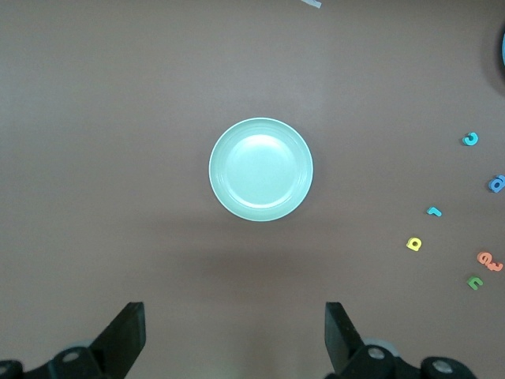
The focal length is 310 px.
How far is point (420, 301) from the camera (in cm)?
64.4
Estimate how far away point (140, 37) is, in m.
0.571
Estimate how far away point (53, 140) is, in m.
0.598
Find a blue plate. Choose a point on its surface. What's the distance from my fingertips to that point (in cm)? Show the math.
Where the fingertips would meet: at (235, 308), depth ≈ 16.4 cm
Blue plate: at (260, 165), depth ≈ 59.8 cm
Ahead = object depth - fingertip depth = 59.8 - 16.4 = 43.4 cm
Right of the fingertips ≈ 2.2 cm
Down from the fingertips ≈ -11.6 cm
Distance = √(ahead² + right² + down²) = √(43.4² + 2.2² + (-11.6)²) = 45.0 cm
